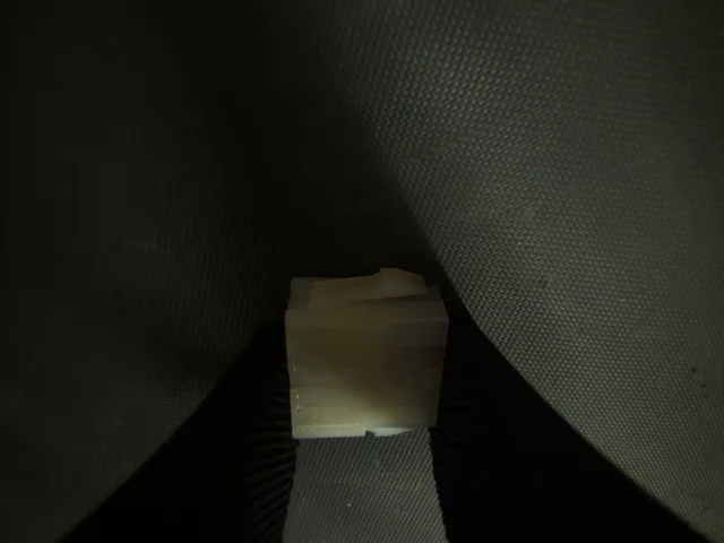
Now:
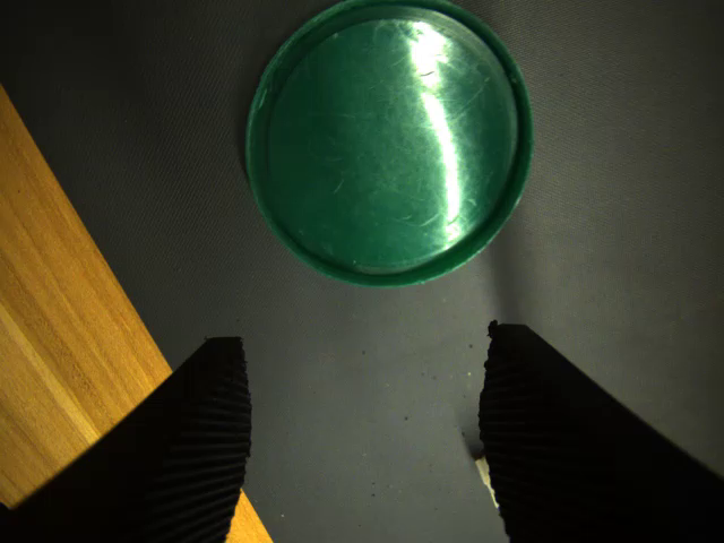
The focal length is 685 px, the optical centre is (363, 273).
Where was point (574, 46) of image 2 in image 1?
out of view
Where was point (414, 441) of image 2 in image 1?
out of view
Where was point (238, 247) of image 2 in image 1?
out of view
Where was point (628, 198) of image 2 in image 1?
out of view
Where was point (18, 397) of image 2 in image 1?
out of view
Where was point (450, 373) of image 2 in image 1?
out of view
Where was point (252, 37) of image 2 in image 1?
out of view
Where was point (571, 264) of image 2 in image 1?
out of view
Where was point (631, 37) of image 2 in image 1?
out of view
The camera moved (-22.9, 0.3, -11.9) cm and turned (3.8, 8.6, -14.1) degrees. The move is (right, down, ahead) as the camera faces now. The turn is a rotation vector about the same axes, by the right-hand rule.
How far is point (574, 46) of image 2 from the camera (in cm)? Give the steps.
In image 1: out of view, so can't triangulate
Depth ~ 23.4 cm
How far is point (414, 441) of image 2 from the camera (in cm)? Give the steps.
In image 1: out of view, so can't triangulate
Depth ~ 30.8 cm
